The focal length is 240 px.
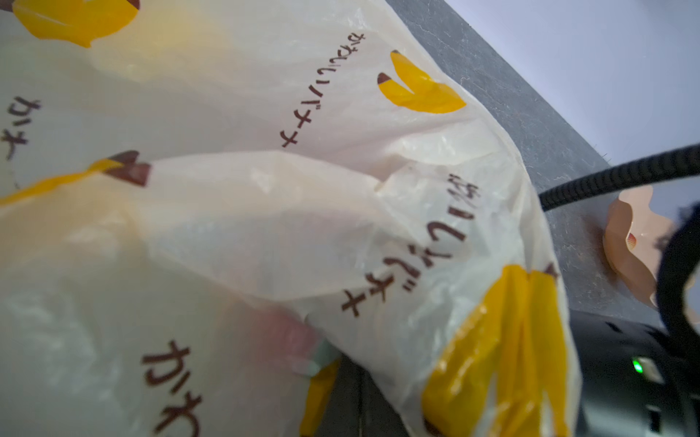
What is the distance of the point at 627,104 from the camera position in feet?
1.71

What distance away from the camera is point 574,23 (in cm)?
42.9

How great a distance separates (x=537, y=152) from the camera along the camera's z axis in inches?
17.30

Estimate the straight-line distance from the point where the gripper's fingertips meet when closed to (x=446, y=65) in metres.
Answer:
0.40

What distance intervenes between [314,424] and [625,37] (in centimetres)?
70.0

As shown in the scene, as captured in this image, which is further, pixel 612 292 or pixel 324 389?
pixel 612 292

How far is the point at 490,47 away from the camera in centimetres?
45.4

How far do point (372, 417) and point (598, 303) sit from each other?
546mm

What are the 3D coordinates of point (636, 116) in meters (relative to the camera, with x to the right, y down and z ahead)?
(0.621, -0.203, 0.540)

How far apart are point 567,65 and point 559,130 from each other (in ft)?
0.38

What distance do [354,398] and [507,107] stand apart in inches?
19.62

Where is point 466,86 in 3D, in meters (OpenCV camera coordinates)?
(0.174, -0.185, 0.379)

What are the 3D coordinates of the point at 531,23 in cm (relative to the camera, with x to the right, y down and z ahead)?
(31.9, -32.2, 44.1)

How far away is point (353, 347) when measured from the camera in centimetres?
7.7

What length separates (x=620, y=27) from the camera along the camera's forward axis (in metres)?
0.42

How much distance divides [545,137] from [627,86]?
0.21 meters

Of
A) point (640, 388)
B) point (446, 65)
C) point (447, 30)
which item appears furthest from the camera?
point (447, 30)

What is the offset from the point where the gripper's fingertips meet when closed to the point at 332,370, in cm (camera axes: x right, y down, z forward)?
(-0.7, 0.6, 0.2)

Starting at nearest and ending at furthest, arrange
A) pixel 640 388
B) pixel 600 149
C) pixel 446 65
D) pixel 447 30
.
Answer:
pixel 640 388 → pixel 446 65 → pixel 447 30 → pixel 600 149

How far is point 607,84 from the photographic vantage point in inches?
19.58

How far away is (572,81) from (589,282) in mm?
378

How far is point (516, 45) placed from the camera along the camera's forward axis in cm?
46.9

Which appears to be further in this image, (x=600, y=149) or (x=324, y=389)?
(x=600, y=149)

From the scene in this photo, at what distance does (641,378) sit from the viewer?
83 millimetres

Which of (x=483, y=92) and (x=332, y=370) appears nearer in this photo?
(x=332, y=370)

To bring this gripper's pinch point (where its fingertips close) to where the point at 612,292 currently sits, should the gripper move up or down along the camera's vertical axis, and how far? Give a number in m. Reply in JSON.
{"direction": "down", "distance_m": 0.082}
